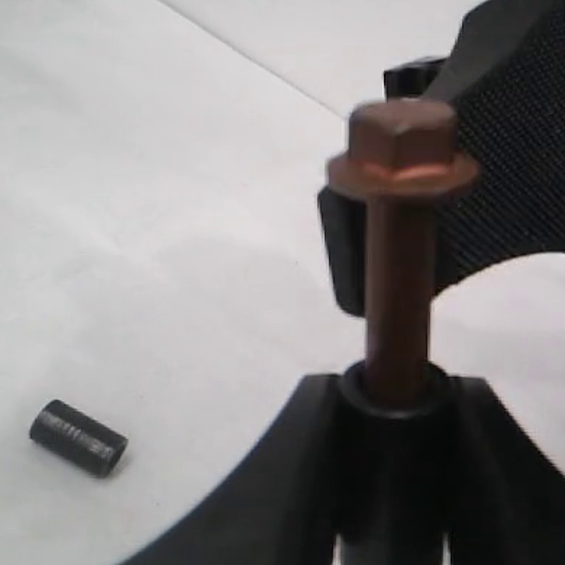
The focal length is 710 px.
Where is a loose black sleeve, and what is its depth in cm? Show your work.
Location: (77, 441)
Endpoints: (38, 416), (118, 462)
Size in pixels = sqrt((118 - 38)^2 + (462 - 416)^2) = 92 px
True size: about 3.5 cm
Depth = focal length * true size / size in pixels = 710 * 3.5 / 92 = 27.0 cm
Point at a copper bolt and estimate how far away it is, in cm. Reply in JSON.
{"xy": [402, 244], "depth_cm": 9.2}
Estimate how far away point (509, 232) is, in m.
0.135
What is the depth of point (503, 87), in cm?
13.0
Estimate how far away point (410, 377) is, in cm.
10.0
